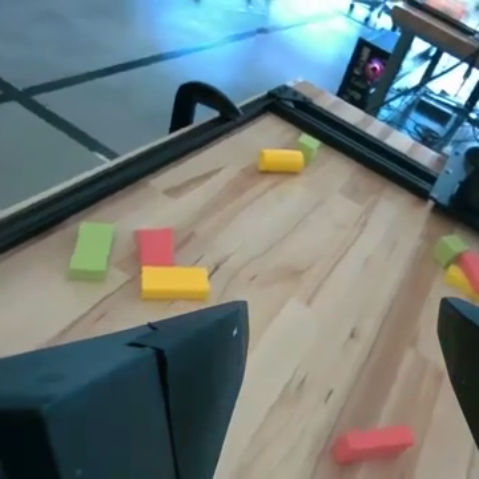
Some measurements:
sideways move to the red block located at (378, 443)	Right 47 millimeters
axial distance tip to the green block located at (95, 238)	285 millimeters
hand lateral shift for the green block located at (95, 238)	Left 209 millimeters
the red block located at (378, 443) ahead of fingertips along the approach axis	169 millimeters
